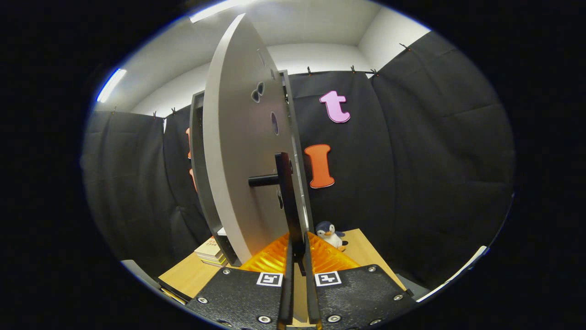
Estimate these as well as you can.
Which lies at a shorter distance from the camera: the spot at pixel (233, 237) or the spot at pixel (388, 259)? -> The spot at pixel (233, 237)
